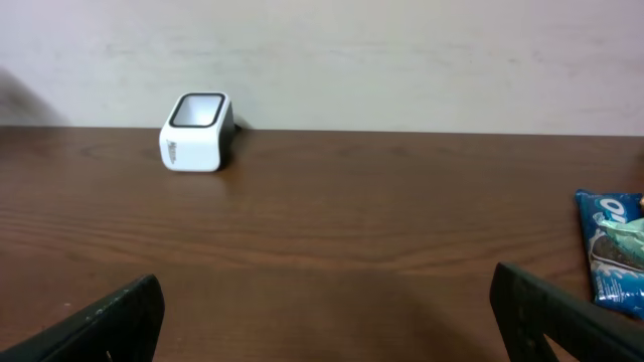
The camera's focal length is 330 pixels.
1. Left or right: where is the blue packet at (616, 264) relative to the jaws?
right
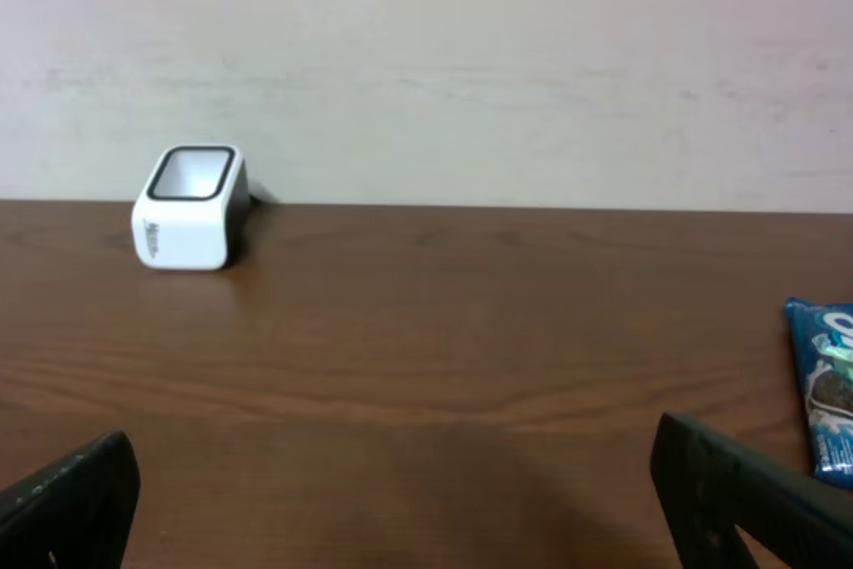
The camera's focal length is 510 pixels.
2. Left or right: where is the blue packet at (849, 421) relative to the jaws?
right
